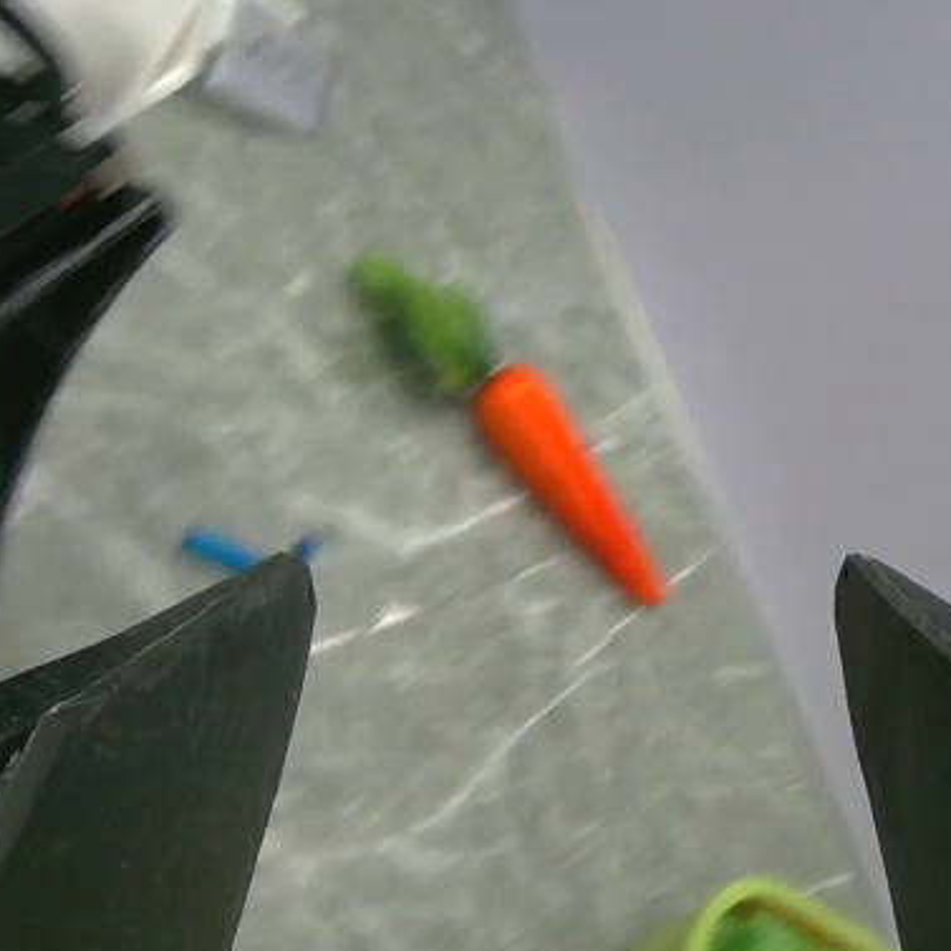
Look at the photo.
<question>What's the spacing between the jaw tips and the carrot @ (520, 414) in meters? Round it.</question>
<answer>0.41</answer>
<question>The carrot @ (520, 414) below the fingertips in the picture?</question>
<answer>no</answer>
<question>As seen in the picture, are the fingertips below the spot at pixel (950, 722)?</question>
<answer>no</answer>
